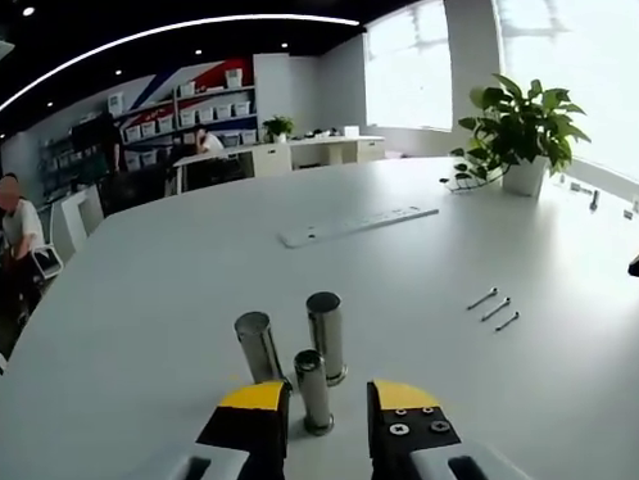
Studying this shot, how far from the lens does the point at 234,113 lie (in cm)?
457.0

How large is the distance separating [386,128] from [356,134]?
47.9 cm

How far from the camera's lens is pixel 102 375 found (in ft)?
0.519

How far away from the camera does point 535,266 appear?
27.9cm

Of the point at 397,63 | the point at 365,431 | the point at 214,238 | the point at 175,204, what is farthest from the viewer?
the point at 397,63

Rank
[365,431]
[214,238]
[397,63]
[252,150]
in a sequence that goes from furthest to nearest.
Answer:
[397,63] > [252,150] > [214,238] > [365,431]

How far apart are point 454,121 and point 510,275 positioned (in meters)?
2.952

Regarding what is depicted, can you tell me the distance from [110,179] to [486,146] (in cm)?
403.7

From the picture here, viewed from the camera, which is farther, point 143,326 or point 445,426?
point 143,326

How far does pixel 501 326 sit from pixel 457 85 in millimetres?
3028

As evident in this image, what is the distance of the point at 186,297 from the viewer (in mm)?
270

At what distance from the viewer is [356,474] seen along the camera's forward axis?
0.103 metres

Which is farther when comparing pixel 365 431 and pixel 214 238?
pixel 214 238

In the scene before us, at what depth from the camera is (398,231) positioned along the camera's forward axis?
0.399m

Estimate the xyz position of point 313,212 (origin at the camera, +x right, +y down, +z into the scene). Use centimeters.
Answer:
(-1.0, -5.1, 49.9)

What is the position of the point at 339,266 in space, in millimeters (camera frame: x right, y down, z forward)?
(23, 30, 313)

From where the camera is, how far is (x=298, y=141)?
3.016 m

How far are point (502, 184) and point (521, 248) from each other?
0.494 meters

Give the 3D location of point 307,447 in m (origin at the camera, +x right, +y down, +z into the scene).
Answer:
(-0.007, 0.117, 0.121)

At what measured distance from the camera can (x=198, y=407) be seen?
145 millimetres

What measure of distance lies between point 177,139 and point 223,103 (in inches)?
42.55

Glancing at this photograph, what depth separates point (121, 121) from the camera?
3.770 metres
